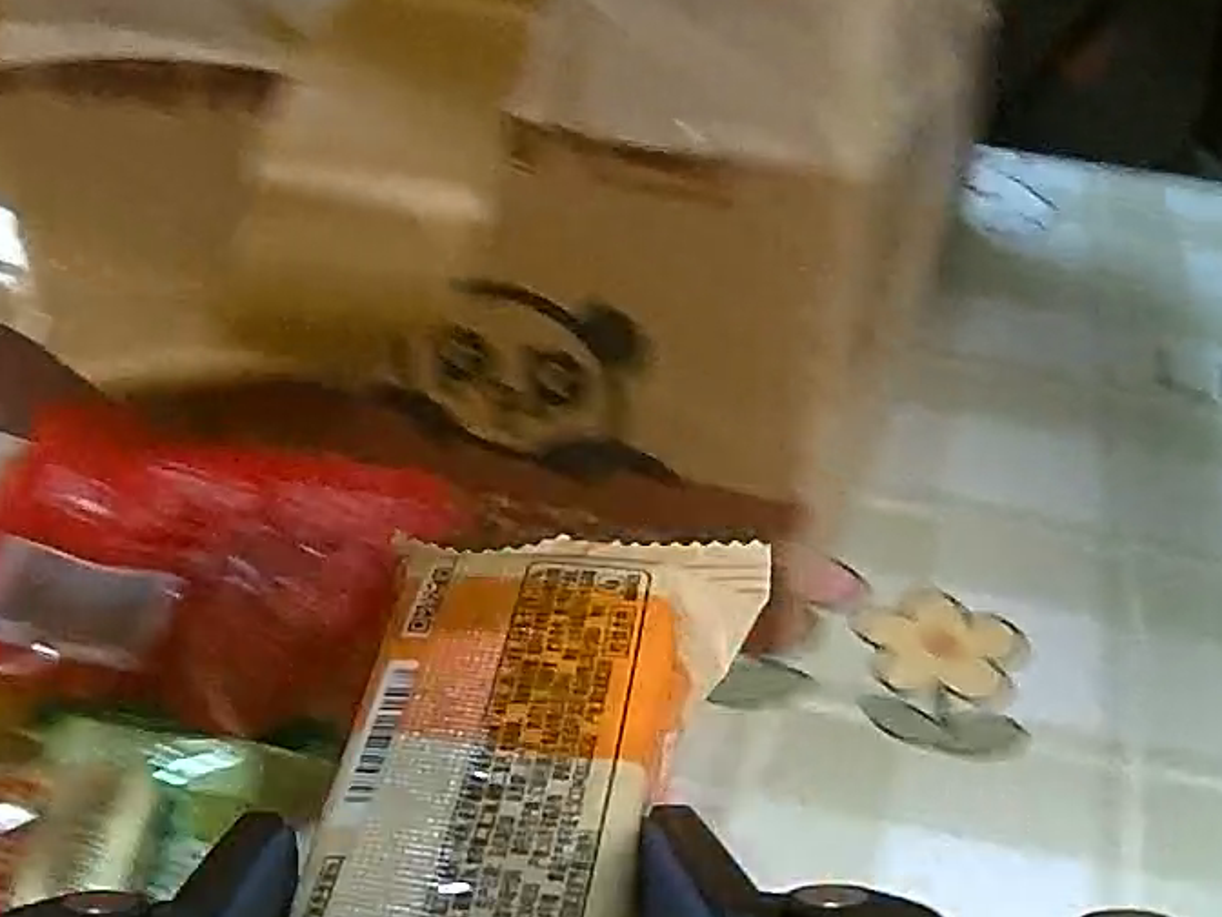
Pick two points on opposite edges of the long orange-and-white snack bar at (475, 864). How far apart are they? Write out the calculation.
Real span ≈ 3.2 cm
Endpoints: (325, 821), (634, 911)
Span in the image = √((634 − 325)² + (911 − 821)²) = 322 px
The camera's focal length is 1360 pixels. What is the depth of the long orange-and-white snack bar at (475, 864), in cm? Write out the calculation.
Distance from the camera = focal length × real span / span in the image = 1360 × 3.2 / 322 = 13.5 cm
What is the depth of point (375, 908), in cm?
12.3
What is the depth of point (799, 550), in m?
0.213
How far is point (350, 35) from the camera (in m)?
0.174
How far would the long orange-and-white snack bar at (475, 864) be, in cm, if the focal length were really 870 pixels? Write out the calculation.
Distance from the camera = focal length × real span / span in the image = 870 × 3.2 / 322 = 8.6 cm
